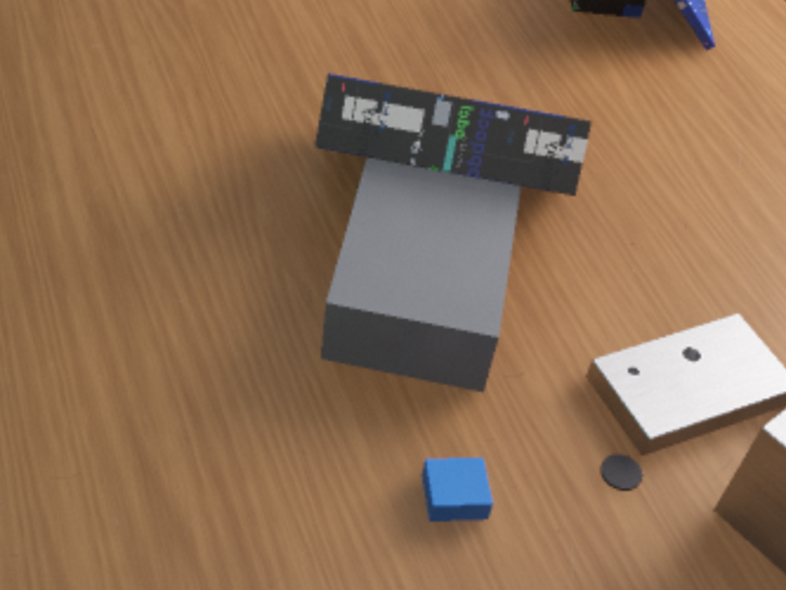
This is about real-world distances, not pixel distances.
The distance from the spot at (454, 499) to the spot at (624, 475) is 8.7 centimetres.
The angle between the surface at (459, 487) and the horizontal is 0°.
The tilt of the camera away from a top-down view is 43°.
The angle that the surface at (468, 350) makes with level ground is 90°.
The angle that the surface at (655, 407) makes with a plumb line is 90°.
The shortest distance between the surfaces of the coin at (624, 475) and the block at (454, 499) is 5.7 centimetres.
